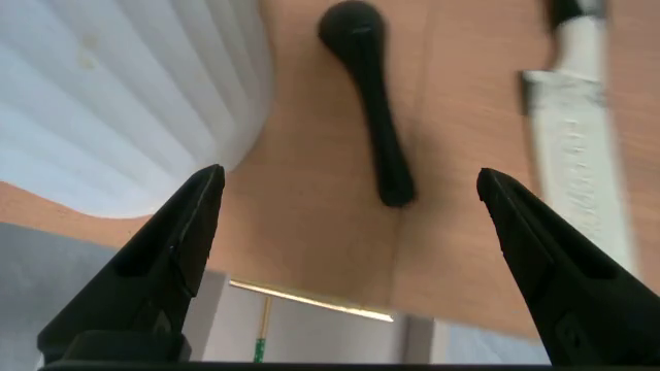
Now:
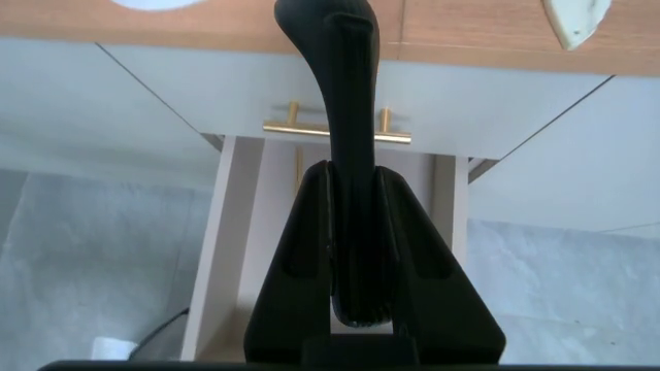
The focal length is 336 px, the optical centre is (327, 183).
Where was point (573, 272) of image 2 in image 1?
out of view
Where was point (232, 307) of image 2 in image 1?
out of view
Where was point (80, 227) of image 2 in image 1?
[34, 272]
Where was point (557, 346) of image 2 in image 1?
out of view
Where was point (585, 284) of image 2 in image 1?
out of view
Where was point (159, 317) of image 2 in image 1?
out of view
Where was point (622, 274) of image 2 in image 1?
out of view
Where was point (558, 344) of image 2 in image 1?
out of view
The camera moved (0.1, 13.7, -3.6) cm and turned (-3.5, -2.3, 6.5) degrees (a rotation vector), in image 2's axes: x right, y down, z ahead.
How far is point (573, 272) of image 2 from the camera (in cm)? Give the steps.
Same point in image 1: out of view, so can't triangulate
Depth ≈ 80.5 cm
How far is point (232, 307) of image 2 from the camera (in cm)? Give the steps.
Same point in image 1: out of view, so can't triangulate
Depth ≈ 52.1 cm
